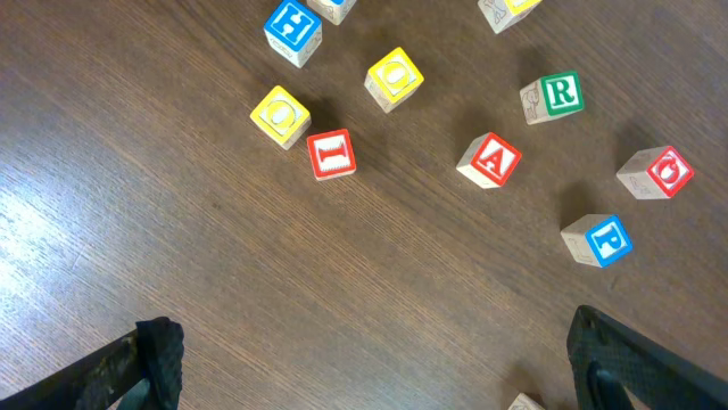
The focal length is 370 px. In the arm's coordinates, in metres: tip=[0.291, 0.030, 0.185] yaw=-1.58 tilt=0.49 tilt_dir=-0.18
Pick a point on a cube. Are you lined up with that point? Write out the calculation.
Cube: at (655, 172)
Where the gripper would land: (340, 255)
Offset right in the picture ≈ 0.240 m
Offset up in the picture ≈ 0.066 m
Picture right, in the arm's axes = (cos(yaw), sin(yaw)) = (cos(-1.58), sin(-1.58)) = (-0.009, -1.000)
Picture up, in the arm's axes = (-sin(yaw), cos(yaw)) = (1.000, -0.009)
Move = offset right · picture right + offset up · picture up = 0.240 · (-0.009, -1.000) + 0.066 · (1.000, -0.009) = (0.064, -0.241) m
Target = tip + move = (0.291, 0.030) + (0.064, -0.241) = (0.355, -0.211) m
Distance to move = √(0.064² + (-0.241)²) = 0.249 m
Lined up (within 0.02 m)? 0.249 ≥ 0.02, so no
